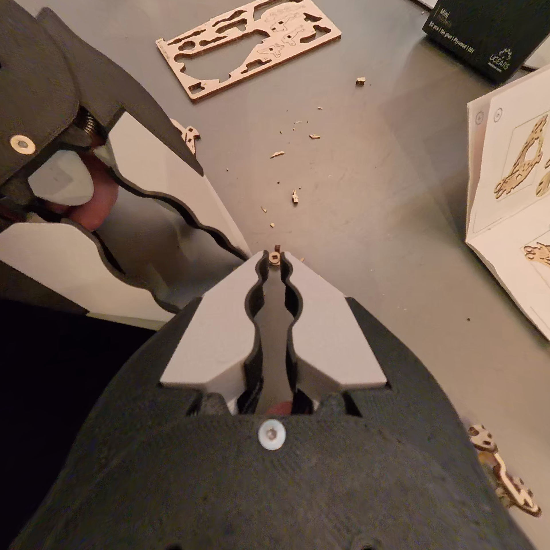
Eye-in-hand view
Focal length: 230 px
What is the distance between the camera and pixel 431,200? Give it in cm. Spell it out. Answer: eighteen centimetres
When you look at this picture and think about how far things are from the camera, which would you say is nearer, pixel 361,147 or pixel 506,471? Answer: pixel 506,471
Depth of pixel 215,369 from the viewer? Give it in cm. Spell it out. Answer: seven centimetres
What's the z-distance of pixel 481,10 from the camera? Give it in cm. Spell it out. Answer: nineteen centimetres
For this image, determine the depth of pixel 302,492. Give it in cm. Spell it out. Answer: four centimetres
